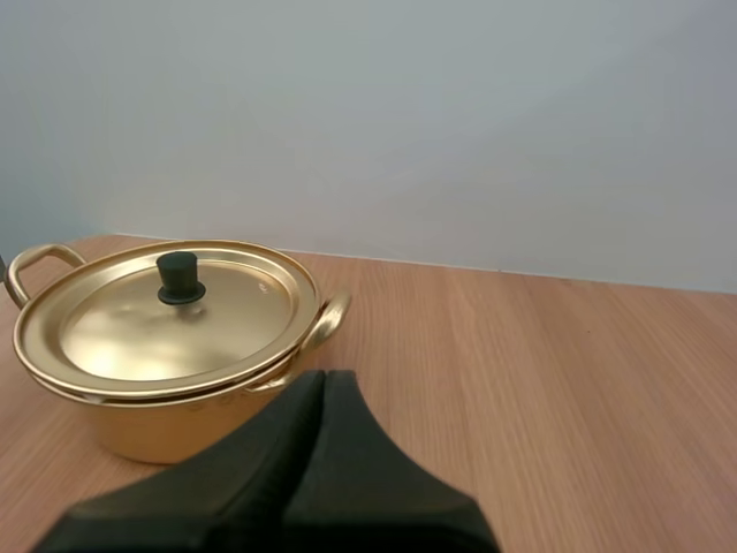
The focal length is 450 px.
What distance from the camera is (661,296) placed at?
1.570 feet

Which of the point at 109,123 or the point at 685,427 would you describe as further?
the point at 109,123

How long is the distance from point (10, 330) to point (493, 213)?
1.452 ft

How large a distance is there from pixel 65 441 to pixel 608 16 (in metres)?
0.513

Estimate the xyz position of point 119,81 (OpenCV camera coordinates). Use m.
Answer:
(-0.246, -0.186, 0.424)

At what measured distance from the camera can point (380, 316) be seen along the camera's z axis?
0.408 meters

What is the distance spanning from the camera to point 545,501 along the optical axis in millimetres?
257

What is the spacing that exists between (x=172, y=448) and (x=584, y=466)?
0.812ft

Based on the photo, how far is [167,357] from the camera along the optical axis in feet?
0.777

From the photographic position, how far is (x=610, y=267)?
1.608 feet

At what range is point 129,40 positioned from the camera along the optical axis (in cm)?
40.4

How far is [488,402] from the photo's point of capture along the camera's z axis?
323mm

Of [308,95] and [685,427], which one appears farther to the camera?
[308,95]

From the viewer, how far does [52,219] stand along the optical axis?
510 mm

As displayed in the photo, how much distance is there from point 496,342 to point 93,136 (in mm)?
447

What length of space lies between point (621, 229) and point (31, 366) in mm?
505

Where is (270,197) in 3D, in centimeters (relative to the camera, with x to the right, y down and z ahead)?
(-11.4, -8.3, 47.8)

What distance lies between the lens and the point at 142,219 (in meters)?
0.502

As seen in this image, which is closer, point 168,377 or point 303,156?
point 168,377

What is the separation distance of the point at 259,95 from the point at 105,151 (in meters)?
0.181

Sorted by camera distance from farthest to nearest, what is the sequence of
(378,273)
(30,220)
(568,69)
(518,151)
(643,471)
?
1. (30,220)
2. (378,273)
3. (518,151)
4. (568,69)
5. (643,471)

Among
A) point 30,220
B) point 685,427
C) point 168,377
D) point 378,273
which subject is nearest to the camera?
point 168,377

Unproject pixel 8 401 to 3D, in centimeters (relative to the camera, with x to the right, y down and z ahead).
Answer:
(-24.2, 8.3, 29.2)
